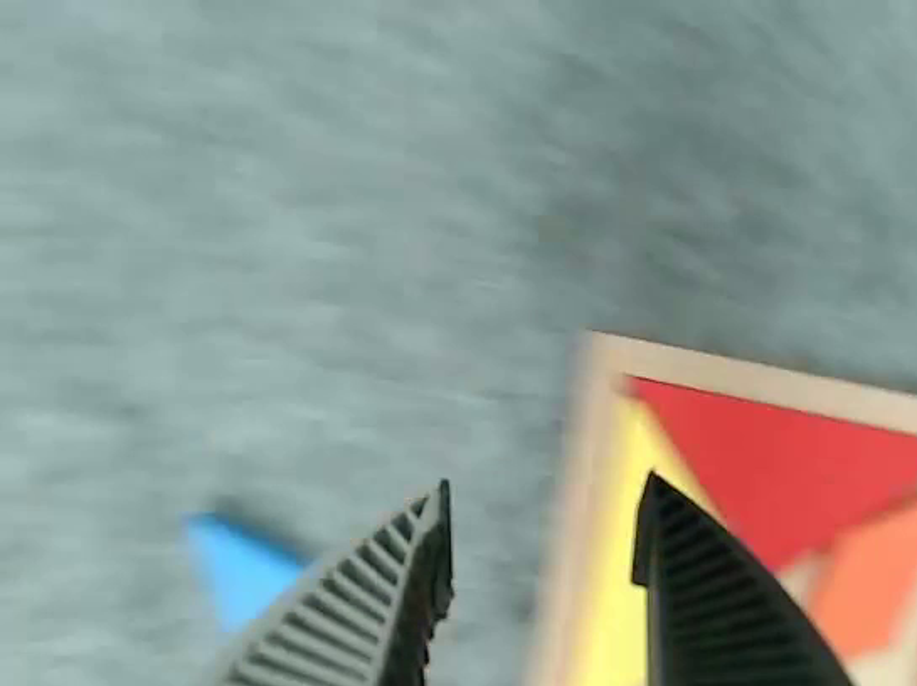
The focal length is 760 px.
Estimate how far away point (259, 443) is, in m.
0.197
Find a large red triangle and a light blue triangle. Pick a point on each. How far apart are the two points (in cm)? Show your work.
Large red triangle: at (791, 478), depth ~ 18.3 cm
Light blue triangle: at (248, 572), depth ~ 19.3 cm
Offset across the image ~ 13.6 cm
Depth offset = 19.3 - 18.3 = 1.0 cm
Straight-line distance = sqrt(offset across the image**2 + depth offset**2) = sqrt(13.6**2 + 1.0**2) = 13.6 cm
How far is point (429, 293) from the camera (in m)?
0.190
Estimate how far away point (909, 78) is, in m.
0.163
